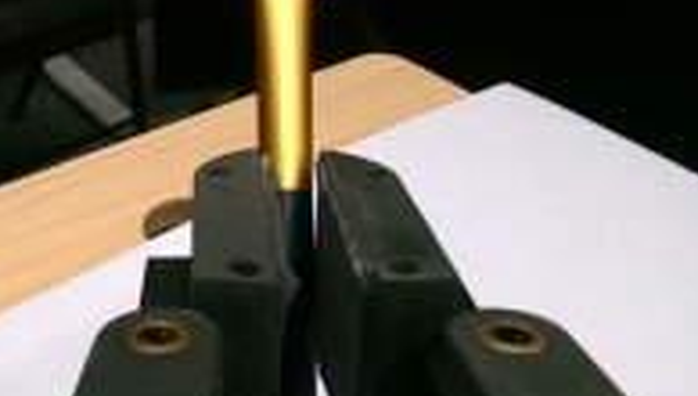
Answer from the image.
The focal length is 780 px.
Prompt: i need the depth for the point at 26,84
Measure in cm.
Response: That's 154.7 centimeters.

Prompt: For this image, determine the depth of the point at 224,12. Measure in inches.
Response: About 56.6 inches.

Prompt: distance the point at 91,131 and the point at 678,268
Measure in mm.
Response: The distance is about 1313 millimeters.

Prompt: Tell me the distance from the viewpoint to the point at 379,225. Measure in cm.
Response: Roughly 9.0 centimeters.

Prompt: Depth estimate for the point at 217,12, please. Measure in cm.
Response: Looks like 144.0 centimeters.

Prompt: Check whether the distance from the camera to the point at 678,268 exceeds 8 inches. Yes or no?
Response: Yes

